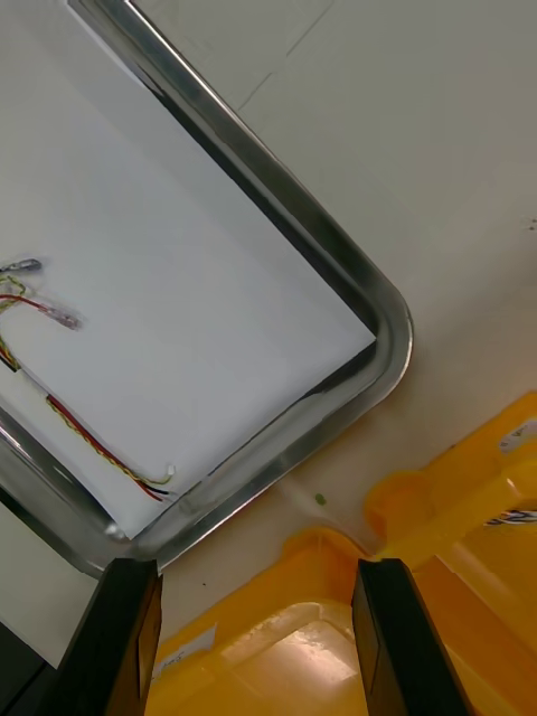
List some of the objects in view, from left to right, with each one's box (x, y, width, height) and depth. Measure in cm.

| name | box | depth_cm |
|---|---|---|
| metal tray | [0, 0, 413, 575] | 28.1 |
| white paper sheet | [0, 9, 374, 527] | 24.8 |
| yellow plastic bin | [145, 529, 222, 187] | 31.2 |
| yellow plastic bin | [365, 393, 172, 322] | 19.1 |

